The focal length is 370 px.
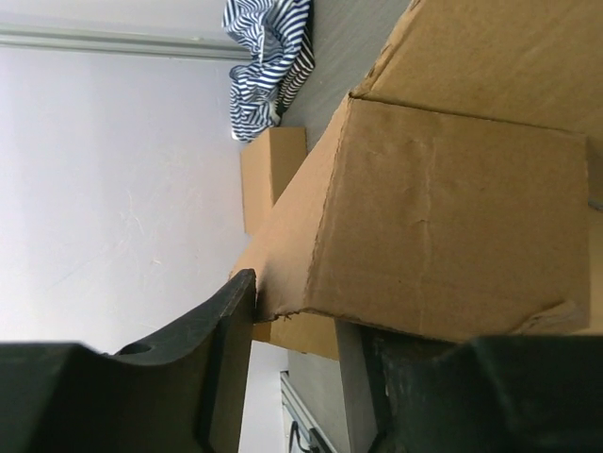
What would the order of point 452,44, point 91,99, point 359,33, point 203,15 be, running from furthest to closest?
point 91,99 > point 203,15 > point 359,33 > point 452,44

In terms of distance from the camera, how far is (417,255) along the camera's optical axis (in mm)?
87

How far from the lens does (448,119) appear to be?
0.338 feet

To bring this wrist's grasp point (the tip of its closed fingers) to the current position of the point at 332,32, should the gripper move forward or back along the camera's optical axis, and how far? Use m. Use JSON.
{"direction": "forward", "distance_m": 0.321}

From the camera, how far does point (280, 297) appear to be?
11.3 cm

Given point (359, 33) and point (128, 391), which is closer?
point (128, 391)

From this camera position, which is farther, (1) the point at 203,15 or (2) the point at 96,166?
(2) the point at 96,166

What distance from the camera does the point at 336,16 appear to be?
45.5 centimetres

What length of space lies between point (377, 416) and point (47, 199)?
808 mm

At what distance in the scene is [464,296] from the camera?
8.3 centimetres

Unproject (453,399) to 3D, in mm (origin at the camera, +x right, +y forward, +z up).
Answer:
(18, 42, -19)

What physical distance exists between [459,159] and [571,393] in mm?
77

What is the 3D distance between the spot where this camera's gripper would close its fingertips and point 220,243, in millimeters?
685

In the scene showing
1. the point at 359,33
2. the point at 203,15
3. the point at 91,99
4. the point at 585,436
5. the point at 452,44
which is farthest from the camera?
the point at 91,99

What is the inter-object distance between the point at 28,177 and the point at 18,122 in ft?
0.338

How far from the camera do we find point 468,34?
0.086 metres

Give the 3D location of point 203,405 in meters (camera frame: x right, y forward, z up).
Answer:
(-0.018, 0.070, -0.033)

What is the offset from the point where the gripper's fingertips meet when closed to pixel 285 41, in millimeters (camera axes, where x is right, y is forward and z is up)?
(-13, 388, 293)

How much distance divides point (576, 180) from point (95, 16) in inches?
30.97

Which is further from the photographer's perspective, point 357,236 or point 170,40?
point 170,40

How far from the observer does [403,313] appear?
0.267 ft

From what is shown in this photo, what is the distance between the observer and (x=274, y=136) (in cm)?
57.0

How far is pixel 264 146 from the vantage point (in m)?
0.599

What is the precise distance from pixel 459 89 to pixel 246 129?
0.695m

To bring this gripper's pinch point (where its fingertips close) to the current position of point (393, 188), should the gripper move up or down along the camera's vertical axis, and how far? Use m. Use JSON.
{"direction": "up", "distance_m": 0.029}

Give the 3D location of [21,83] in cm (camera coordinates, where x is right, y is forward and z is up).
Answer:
(-51.0, 67.8, 27.2)

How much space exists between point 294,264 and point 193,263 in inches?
28.66
